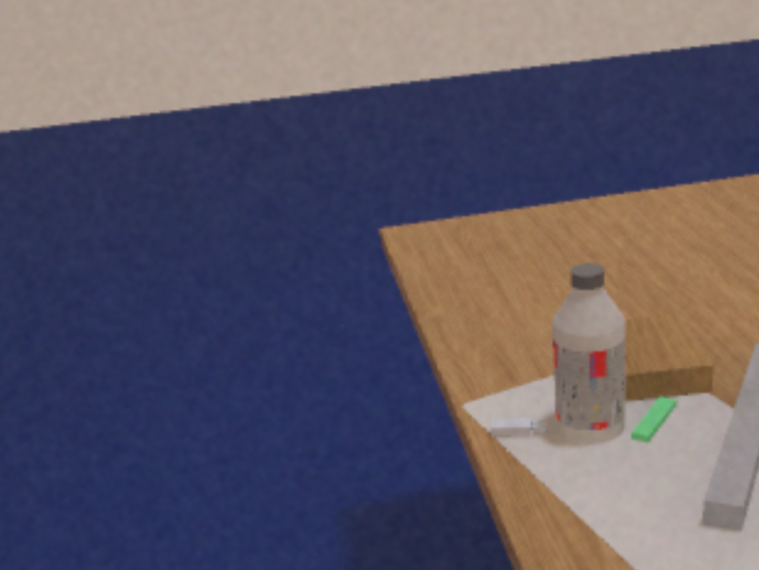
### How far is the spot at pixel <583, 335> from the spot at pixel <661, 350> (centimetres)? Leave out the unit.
16.9

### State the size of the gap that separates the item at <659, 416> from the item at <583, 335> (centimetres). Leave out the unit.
1.2

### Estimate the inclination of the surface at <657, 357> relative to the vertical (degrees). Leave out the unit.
89

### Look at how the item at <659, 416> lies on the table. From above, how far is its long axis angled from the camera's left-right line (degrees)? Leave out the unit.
55

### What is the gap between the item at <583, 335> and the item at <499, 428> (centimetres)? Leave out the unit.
0.9

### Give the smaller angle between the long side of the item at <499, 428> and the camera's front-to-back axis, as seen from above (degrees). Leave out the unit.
80

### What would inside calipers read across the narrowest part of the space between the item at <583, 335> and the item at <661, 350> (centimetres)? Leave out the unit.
2.1

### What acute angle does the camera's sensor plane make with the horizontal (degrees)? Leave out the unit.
67

